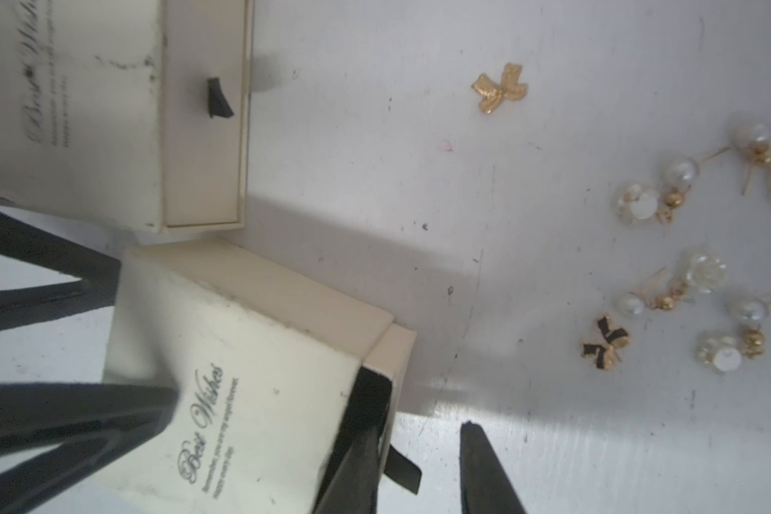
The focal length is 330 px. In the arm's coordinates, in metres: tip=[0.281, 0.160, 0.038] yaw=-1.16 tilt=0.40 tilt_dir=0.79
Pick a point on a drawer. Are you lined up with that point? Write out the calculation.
Drawer: at (402, 345)
Where the gripper would land: (414, 389)
Offset right in the image ≈ -0.002 m
Offset up in the image ≈ 0.020 m
Image right, in the arm's axes = (cos(yaw), sin(yaw)) = (cos(-1.16), sin(-1.16)) = (0.399, -0.917)
Image up, in the arm's axes = (-sin(yaw), cos(yaw)) = (0.917, 0.399)
Move = offset right × image right + offset up × image up = -0.002 × (0.399, -0.917) + 0.020 × (0.917, 0.399) = (0.018, 0.010) m
Target = tip + move = (0.281, 0.160) + (0.018, 0.010) = (0.299, 0.170) m
Distance to move = √(0.018² + 0.010²) = 0.021 m
Lined up (within 0.02 m)? 0.021 ≥ 0.02, so no
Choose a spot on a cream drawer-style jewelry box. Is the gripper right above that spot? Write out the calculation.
Cream drawer-style jewelry box: at (234, 380)
Where the gripper would land: (414, 389)
Offset right in the image ≈ -0.047 m
Offset up in the image ≈ 0.016 m
Image right, in the arm's axes = (cos(yaw), sin(yaw)) = (cos(-1.16), sin(-1.16)) = (0.399, -0.917)
Image up, in the arm's axes = (-sin(yaw), cos(yaw)) = (0.917, 0.399)
Move = offset right × image right + offset up × image up = -0.047 × (0.399, -0.917) + 0.016 × (0.917, 0.399) = (-0.004, 0.049) m
Target = tip + move = (0.281, 0.160) + (-0.004, 0.049) = (0.277, 0.209) m
Distance to move = √((-0.004)² + 0.049²) = 0.049 m
Lined up (within 0.02 m)? 0.049 ≥ 0.02, so no
